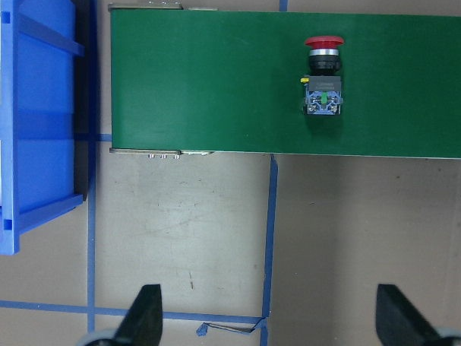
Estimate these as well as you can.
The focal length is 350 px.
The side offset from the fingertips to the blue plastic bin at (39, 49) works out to 22.8 cm left.
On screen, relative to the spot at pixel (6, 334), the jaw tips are higher.
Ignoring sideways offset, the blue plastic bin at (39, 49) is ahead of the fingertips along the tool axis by 22.3 cm.
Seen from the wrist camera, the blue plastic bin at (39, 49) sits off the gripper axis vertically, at 15.4 cm up.
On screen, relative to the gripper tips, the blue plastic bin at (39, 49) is higher.
